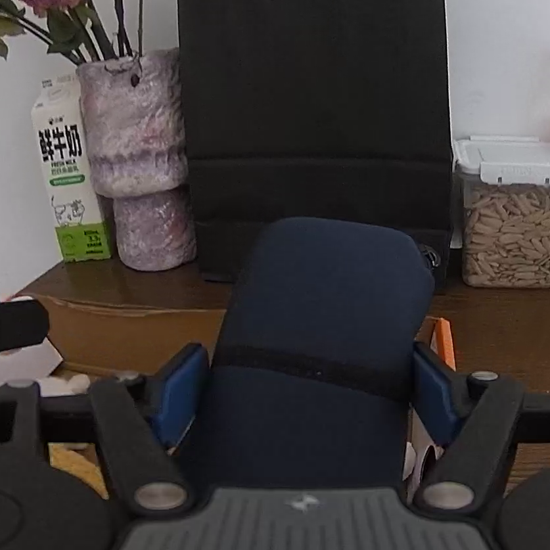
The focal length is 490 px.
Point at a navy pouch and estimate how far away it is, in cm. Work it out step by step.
Location: (326, 328)
Edges: (216, 345), (412, 377)
Size in pixels = sqrt((412 - 216)**2 + (377 - 345)**2) = 199 px
Actual size ~ 5.1 cm
Distance from the camera = focal length * actual size / size in pixels = 490 * 5.1 / 199 = 12.6 cm
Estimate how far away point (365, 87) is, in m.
0.41
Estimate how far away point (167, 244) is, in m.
0.55
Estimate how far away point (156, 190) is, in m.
0.51
